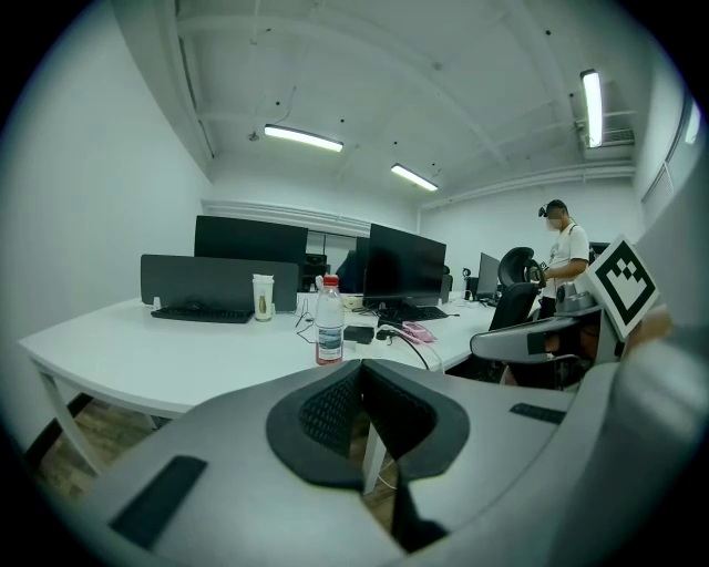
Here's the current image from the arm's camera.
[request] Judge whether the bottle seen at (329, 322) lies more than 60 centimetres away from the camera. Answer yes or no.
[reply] No.
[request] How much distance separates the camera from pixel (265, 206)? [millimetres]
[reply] 2764 millimetres.
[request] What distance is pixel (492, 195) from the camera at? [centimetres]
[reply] 269.5 centimetres.
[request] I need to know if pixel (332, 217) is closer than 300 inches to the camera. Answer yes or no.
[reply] Yes.
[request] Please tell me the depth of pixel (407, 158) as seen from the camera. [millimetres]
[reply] 2927 millimetres.
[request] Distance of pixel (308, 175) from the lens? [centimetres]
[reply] 313.6 centimetres.
